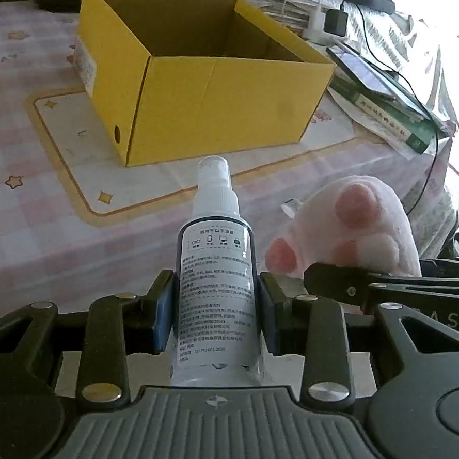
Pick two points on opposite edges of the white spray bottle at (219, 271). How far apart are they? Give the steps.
Real size ≈ 2.9 cm
Edge pixels: (175, 271), (256, 271)
Size in the image = 256 − 175 = 81 px
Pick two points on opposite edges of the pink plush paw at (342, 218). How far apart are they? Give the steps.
Real size ≈ 4.7 cm
Edge pixels: (342, 178), (343, 266)
Size in the image = √((343 − 342)² + (266 − 178)²) = 88 px
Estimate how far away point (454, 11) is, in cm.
229.8
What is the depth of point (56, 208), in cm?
30.5
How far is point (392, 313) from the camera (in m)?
0.085
